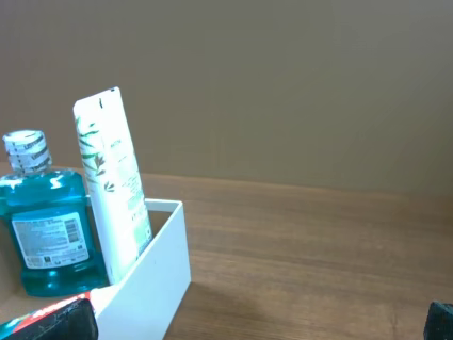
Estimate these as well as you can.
Q: how far are the fingertips from the teal mouthwash bottle at pixel (36, 193) (cm)? Round it. Digits only.

31

